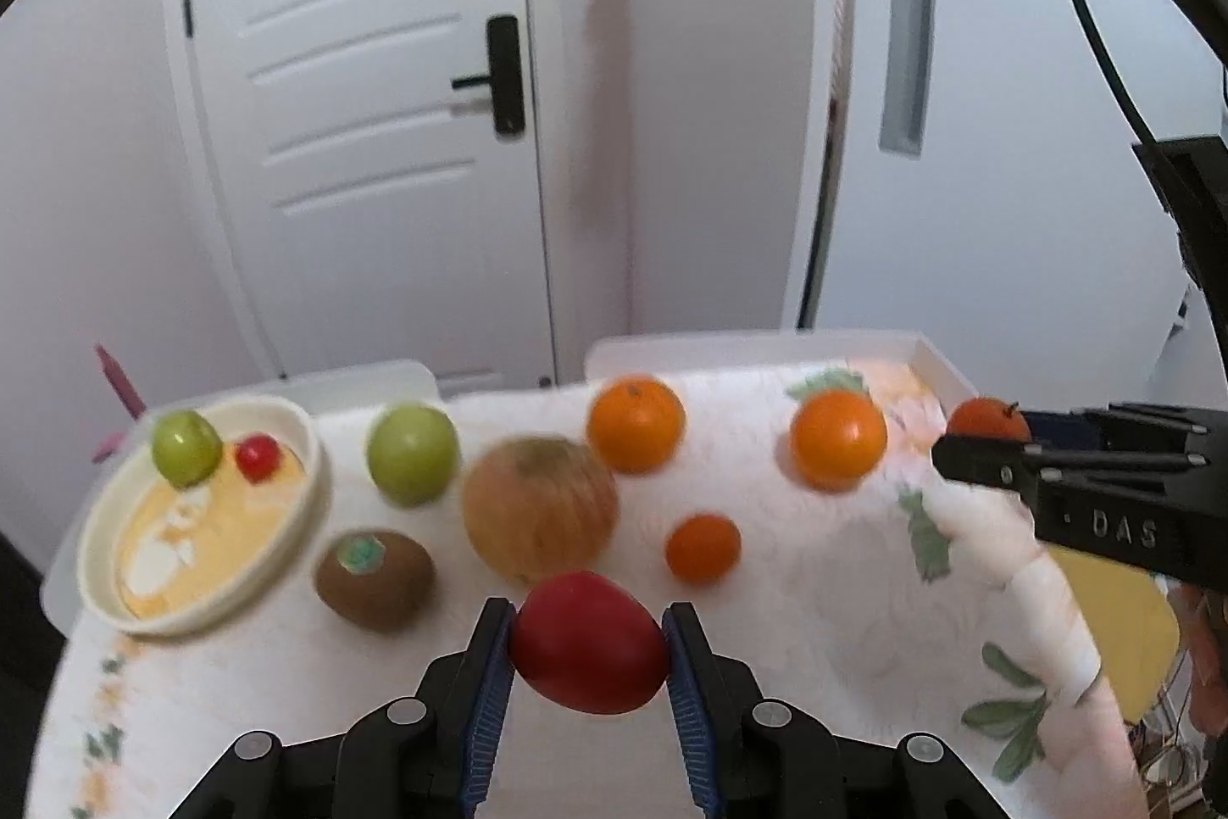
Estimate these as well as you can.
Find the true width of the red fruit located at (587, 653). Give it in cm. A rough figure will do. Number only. 4
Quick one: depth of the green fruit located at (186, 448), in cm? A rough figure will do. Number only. 27
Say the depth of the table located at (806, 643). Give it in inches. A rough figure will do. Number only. 9
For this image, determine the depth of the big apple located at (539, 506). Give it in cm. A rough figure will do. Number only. 21
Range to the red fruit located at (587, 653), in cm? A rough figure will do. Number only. 10
